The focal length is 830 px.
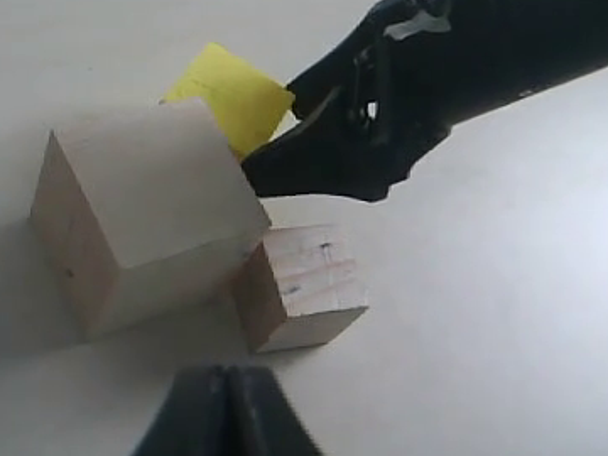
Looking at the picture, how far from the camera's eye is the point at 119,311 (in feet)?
1.27

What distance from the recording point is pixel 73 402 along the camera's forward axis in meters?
0.39

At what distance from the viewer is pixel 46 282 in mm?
412

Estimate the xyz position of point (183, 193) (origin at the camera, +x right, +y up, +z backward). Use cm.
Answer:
(-5.5, 1.6, -37.8)

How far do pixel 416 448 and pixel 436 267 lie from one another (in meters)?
0.12

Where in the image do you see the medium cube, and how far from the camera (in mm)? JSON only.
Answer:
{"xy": [304, 282], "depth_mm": 418}

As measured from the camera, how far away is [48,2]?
0.51 meters

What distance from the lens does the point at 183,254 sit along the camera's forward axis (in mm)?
366

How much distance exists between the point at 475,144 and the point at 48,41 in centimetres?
30.0

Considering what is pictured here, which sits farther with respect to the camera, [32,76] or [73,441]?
[32,76]

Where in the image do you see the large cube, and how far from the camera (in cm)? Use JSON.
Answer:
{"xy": [147, 201], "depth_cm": 36.7}

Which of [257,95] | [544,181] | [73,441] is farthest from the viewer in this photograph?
[544,181]

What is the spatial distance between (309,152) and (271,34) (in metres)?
0.20

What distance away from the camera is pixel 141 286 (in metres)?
0.37

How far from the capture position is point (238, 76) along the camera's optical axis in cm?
45.3

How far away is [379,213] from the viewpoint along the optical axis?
52.8 centimetres

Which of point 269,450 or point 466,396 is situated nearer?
point 269,450

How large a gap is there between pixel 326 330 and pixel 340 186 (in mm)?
84

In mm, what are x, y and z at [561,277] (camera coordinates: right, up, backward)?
(166, -32, -562)
